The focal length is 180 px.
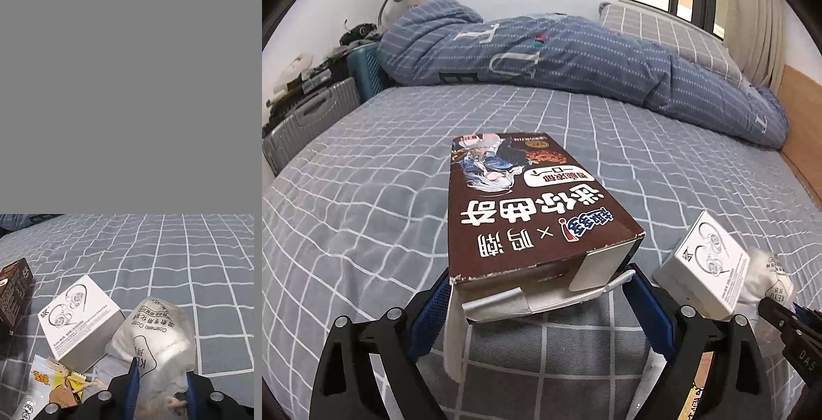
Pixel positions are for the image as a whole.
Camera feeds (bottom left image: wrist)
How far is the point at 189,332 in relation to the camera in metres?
0.109

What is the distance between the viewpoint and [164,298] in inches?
7.65

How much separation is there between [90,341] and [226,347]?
120 mm

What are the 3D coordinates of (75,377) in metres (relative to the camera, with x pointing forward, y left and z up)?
(0.153, 0.050, -0.055)

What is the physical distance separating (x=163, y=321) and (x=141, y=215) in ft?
1.372

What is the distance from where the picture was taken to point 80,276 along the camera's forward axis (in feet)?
0.882

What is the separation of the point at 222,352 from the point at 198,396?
0.279 ft

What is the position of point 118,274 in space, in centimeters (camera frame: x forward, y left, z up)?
(24.4, 1.3, 5.9)

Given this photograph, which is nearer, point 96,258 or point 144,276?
point 144,276

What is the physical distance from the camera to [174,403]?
0.090 metres

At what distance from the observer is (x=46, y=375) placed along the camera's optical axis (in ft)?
0.526

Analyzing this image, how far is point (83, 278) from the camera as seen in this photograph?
18.2 cm

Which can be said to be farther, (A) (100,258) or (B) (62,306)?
(A) (100,258)

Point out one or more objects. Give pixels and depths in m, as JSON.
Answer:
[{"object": "white square cardboard earphone box", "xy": [80, 319], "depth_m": 0.152}]

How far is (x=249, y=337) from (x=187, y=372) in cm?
9.5

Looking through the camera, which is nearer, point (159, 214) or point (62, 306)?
point (62, 306)

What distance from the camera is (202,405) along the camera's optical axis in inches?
2.56

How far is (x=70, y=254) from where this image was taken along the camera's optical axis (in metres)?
0.346
